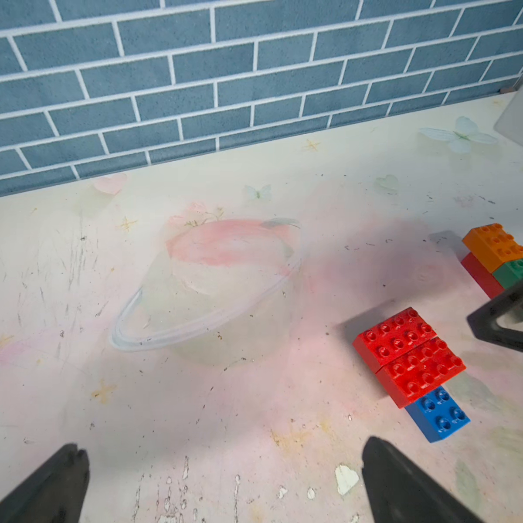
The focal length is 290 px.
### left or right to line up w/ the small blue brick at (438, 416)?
right

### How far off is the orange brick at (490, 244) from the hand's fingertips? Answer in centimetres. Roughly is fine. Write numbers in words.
thirty-seven centimetres

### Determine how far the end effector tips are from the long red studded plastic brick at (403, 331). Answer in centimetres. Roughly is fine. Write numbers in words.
twenty-four centimetres

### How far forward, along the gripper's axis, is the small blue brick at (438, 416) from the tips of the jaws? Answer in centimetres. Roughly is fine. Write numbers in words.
ten centimetres

